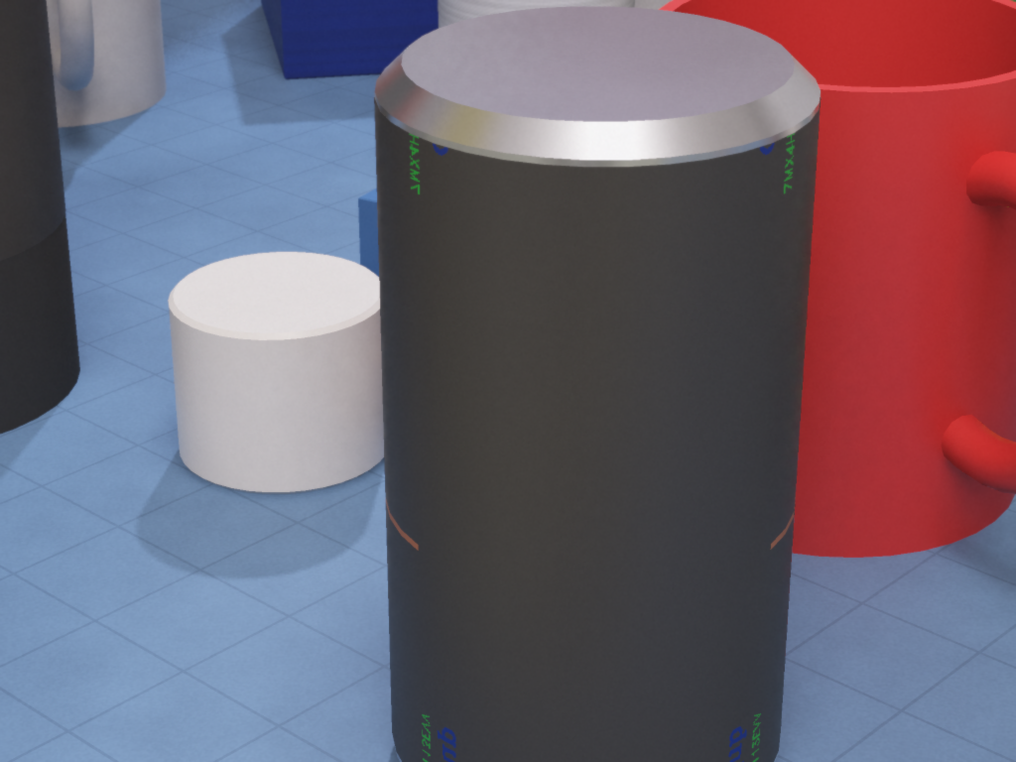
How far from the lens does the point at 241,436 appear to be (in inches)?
17.74

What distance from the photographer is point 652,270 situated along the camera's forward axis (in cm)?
30.1

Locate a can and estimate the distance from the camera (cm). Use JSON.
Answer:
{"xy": [591, 383], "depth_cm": 30.8}

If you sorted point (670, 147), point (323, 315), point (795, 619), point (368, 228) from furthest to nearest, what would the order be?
point (368, 228), point (323, 315), point (795, 619), point (670, 147)

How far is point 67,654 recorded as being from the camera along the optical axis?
40.1 centimetres

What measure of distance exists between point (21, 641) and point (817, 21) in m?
0.209

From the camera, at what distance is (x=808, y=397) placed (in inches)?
16.50

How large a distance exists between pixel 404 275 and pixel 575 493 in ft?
0.133

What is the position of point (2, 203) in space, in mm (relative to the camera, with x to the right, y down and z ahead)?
(-108, -38, 464)

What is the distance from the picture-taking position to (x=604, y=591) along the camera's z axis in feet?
1.059

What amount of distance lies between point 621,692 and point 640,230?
0.075m

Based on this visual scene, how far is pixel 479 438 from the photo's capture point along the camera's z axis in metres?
0.317

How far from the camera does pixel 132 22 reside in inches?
26.51

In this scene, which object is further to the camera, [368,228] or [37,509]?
[368,228]

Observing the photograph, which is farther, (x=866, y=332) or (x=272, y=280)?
(x=272, y=280)

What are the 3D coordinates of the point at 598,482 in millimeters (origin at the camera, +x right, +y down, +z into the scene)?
(13, 15, 315)

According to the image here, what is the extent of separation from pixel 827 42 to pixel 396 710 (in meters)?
0.188

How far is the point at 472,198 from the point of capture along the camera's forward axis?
302 mm
